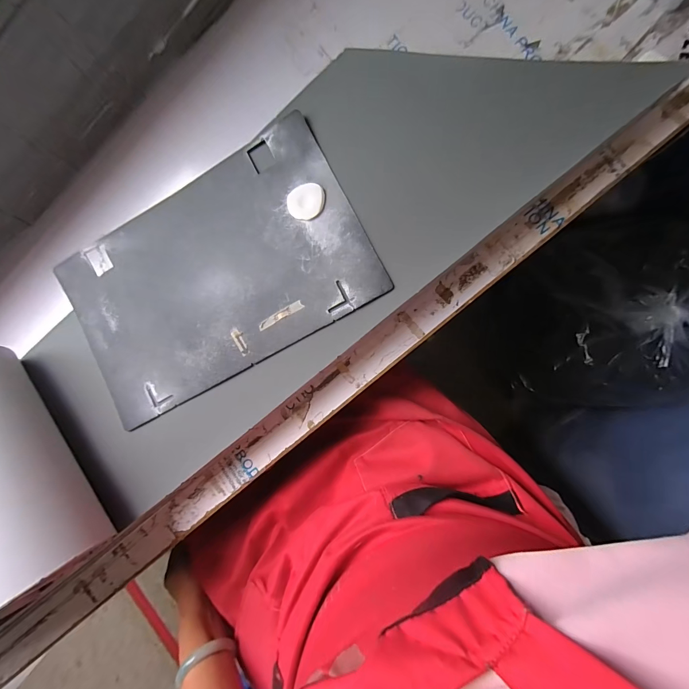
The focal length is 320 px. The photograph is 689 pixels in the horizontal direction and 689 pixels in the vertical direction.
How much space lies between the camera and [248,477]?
0.402 m

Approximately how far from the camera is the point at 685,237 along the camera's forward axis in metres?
0.568

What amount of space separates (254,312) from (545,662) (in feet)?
1.124

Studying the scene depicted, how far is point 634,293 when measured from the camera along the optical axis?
1.896ft

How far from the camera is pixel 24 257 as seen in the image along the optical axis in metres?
0.453

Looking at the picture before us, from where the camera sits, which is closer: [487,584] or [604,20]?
[487,584]

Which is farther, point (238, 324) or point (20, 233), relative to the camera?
point (20, 233)

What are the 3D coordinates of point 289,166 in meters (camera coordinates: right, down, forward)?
(-0.061, -0.197, 0.357)

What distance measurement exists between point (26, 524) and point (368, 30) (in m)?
1.026

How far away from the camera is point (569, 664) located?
0.146 metres

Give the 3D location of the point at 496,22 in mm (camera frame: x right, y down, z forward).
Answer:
(167, -355, 353)

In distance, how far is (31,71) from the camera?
34.0 centimetres

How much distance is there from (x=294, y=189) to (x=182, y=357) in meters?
0.227

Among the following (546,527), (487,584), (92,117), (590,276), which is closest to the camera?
(487,584)

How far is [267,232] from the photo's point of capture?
0.360 m

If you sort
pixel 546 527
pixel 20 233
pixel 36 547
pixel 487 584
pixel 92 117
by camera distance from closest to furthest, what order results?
1. pixel 487 584
2. pixel 546 527
3. pixel 92 117
4. pixel 20 233
5. pixel 36 547

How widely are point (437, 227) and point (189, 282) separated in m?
0.330

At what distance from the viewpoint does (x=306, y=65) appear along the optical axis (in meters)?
0.390

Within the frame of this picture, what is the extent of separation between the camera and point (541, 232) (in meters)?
0.348

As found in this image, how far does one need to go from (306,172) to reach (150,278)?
21.8 centimetres

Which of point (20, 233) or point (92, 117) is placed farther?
point (20, 233)

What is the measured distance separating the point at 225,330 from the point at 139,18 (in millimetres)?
376

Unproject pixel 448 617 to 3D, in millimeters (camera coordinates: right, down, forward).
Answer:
(63, 164, 197)
